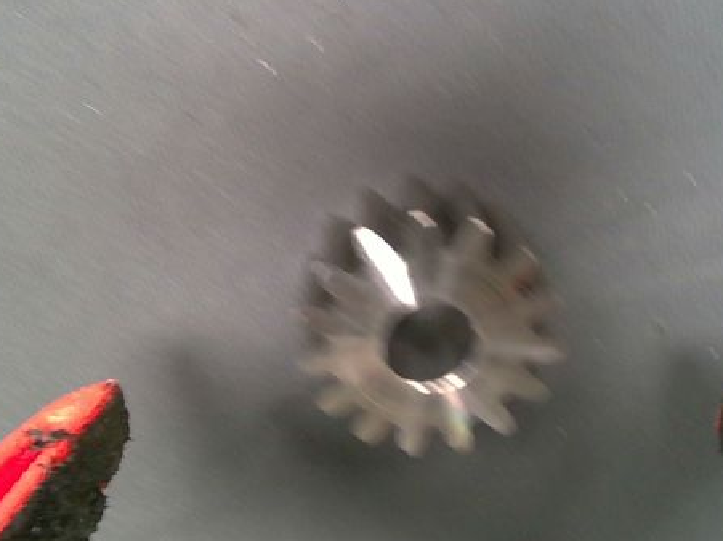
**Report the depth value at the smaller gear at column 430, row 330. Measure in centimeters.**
10 centimeters

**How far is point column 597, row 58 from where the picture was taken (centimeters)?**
11 centimeters

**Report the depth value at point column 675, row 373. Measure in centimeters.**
13 centimeters

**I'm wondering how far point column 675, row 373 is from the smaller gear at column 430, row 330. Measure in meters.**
0.06 meters

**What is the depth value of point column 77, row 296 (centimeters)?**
12 centimeters

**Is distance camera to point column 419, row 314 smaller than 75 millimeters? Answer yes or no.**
No

